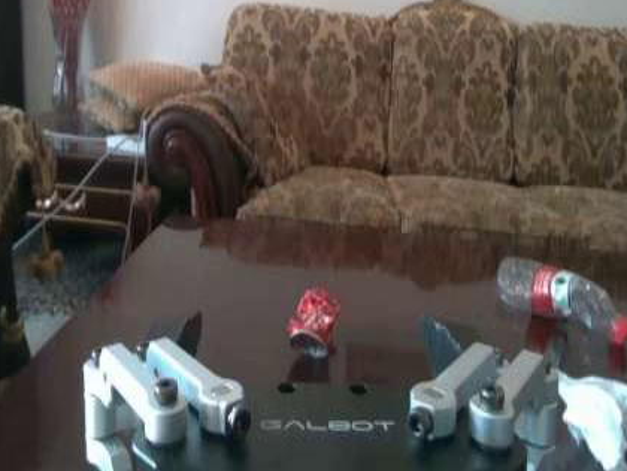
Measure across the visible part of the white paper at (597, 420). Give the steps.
Real size ≈ 7.5 cm
Edges: (582, 443), (622, 383)
Size in the image = √((622 − 582)² + (443 − 383)²) = 72 px
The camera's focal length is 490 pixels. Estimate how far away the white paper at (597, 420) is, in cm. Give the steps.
Distance = focal length × real size / size in the image = 490 × 7.5 / 72 = 51.0 cm
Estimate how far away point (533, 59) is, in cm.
208.5
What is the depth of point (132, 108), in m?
1.982
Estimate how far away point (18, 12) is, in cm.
257.7
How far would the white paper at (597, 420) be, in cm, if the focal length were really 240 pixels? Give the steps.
Distance = focal length × real size / size in the image = 240 × 7.5 / 72 = 25.0 cm
